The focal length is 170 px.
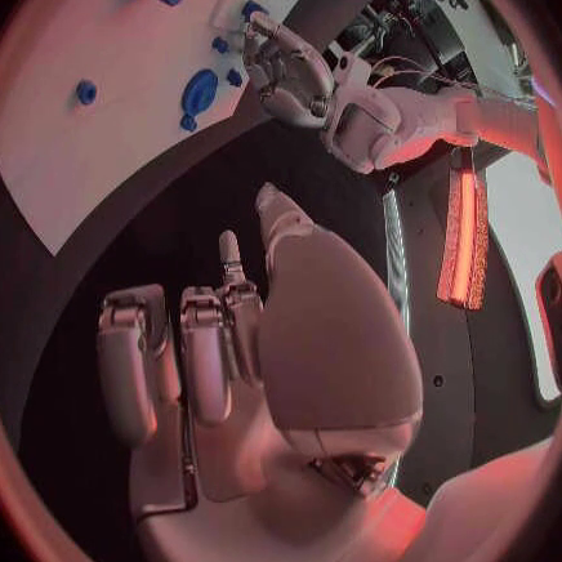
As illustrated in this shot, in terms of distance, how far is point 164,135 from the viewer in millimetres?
181

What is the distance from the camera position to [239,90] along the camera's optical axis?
260 mm

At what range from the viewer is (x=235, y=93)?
0.257 meters

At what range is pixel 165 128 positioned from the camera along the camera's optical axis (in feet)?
0.562

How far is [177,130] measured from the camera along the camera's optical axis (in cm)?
19.9

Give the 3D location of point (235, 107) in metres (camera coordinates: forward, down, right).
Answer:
(0.302, -0.308, -0.100)

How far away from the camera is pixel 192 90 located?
0.153 metres

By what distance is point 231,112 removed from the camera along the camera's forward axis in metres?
0.306

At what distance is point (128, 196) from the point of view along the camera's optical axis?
0.659 ft

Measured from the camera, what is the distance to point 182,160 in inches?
11.84
